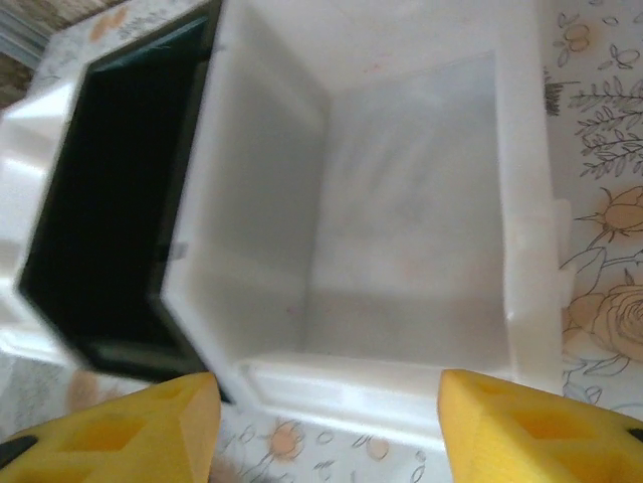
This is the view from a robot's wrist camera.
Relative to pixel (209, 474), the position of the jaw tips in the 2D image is higher.
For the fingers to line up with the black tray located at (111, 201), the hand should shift 13.0 centimetres to the left.
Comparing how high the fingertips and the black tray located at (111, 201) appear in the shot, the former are lower.
